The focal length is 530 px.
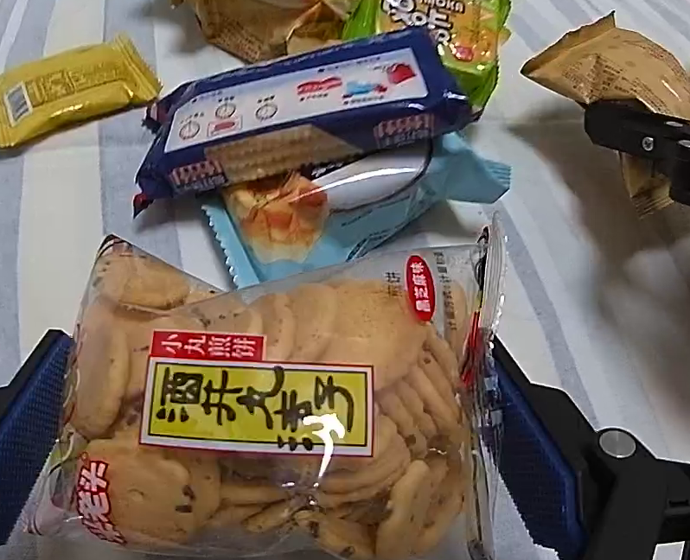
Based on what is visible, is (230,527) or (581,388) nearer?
(230,527)

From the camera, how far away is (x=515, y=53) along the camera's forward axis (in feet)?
0.931

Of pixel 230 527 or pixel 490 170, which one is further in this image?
pixel 490 170

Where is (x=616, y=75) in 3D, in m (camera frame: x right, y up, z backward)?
(0.120, 0.081, -0.195)

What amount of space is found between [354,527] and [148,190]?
12.6cm

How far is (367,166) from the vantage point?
0.169m

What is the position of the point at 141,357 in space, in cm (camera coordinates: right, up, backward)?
(-3.8, -1.6, -9.6)

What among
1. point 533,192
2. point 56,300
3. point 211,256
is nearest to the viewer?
point 56,300

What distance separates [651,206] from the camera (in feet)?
0.665

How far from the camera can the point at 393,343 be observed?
104 mm

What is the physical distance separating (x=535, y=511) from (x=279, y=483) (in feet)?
0.150

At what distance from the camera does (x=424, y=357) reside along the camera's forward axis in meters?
0.105

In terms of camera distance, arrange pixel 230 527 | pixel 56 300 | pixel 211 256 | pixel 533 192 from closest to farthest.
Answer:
1. pixel 230 527
2. pixel 56 300
3. pixel 211 256
4. pixel 533 192

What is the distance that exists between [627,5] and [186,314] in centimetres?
47.2

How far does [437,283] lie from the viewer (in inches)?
4.52

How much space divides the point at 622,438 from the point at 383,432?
4.3cm

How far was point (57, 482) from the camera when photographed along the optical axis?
89 millimetres

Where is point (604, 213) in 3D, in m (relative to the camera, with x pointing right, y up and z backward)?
(0.123, 0.026, -0.228)

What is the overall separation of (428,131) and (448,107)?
11mm

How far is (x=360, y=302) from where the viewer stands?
0.108 metres

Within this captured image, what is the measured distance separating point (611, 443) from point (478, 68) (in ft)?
0.574

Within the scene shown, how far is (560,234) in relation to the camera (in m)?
0.215

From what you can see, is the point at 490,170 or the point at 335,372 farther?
the point at 490,170
